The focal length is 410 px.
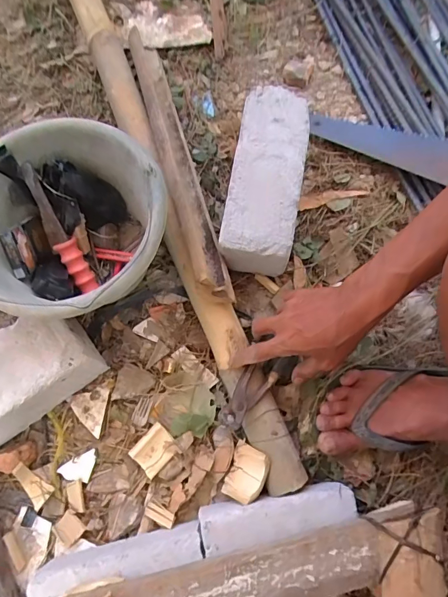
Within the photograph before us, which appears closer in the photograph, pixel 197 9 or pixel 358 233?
pixel 358 233

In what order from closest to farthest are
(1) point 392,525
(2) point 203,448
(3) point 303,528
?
(1) point 392,525
(3) point 303,528
(2) point 203,448

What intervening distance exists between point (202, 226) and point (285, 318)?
0.194 meters

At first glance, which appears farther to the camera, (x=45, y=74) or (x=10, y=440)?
(x=45, y=74)

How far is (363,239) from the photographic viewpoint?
64.0 cm

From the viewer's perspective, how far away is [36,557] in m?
0.523

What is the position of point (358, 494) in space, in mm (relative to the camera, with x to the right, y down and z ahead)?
(178, 260, 538)

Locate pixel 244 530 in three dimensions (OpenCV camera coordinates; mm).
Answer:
(23, 268, 470)

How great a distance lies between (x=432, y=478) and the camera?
0.533m

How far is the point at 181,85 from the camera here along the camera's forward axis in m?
0.711

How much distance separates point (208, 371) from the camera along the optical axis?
0.601m

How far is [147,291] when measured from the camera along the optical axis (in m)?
0.630

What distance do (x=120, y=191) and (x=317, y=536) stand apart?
0.516 metres

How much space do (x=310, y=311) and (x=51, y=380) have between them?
0.329 meters

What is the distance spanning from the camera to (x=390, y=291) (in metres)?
0.421

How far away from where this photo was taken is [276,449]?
51.8 cm

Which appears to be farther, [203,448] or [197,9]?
[197,9]

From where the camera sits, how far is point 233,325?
568 millimetres

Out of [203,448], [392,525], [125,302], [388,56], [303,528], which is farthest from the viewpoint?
[388,56]

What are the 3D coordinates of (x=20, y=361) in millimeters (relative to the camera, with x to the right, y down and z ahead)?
(-253, 78, 506)

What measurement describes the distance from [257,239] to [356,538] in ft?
1.183

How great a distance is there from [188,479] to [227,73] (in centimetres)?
67.1

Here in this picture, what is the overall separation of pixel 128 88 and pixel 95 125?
206 millimetres
